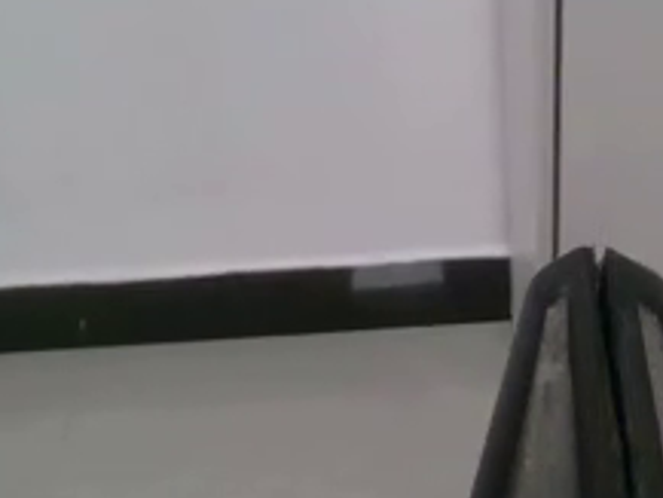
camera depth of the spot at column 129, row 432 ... 819 mm
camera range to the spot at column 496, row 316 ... 842 mm
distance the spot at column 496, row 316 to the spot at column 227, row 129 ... 265 mm
